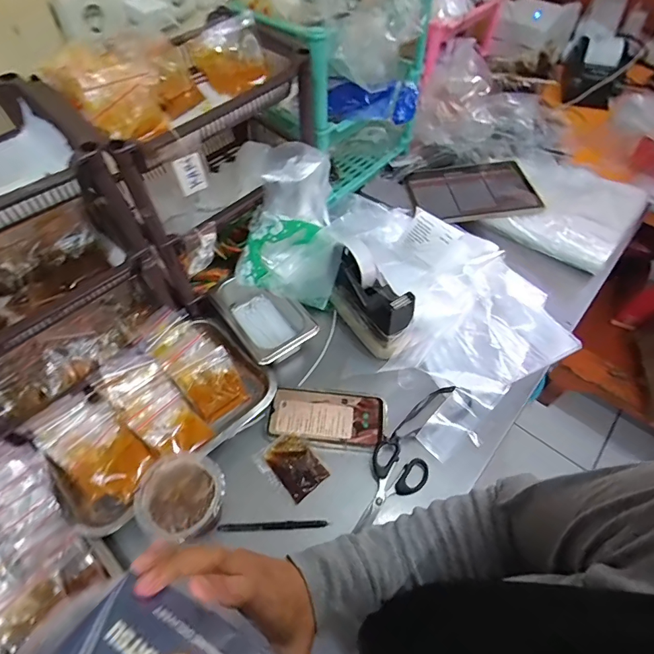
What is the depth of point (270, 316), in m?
0.626
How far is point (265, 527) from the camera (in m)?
0.511
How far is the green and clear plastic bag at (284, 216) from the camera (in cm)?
63.6
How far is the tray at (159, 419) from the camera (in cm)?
57.5
